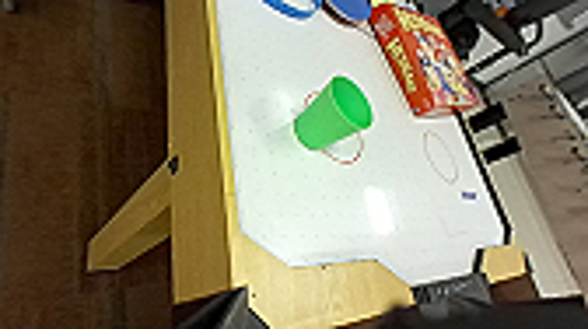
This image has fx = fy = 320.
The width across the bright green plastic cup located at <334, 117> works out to 6 centimetres.
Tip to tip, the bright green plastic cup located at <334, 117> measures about 11 centimetres.
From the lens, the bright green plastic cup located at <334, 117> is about 39 centimetres away.
